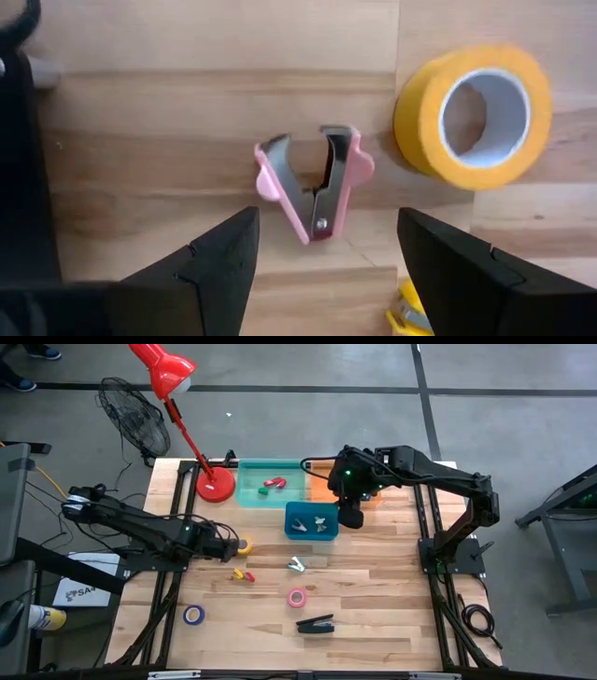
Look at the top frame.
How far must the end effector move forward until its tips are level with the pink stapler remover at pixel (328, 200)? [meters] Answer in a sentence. Projected onto the approach axis, the distance from the fingertips to the pink stapler remover at pixel (328, 200) comes to 0.028 m.
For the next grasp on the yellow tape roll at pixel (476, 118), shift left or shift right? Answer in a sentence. Relative to the gripper, the yellow tape roll at pixel (476, 118) is on the right.
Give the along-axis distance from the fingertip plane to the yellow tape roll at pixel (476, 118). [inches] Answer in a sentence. In the pointing direction, the distance still to close between the jaws and the yellow tape roll at pixel (476, 118) is 2.4 in.
